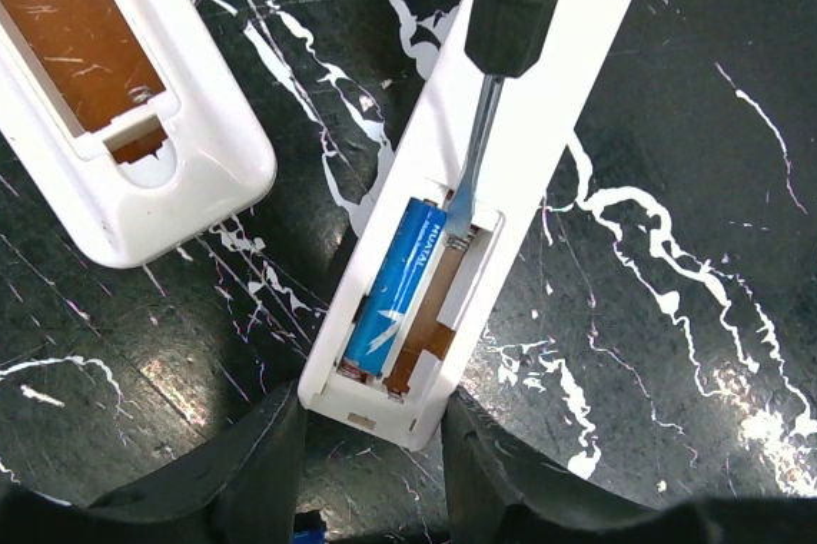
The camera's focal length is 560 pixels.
In image terms, is the screwdriver seen at (514, 6) left of the end effector? (Y/N)
N
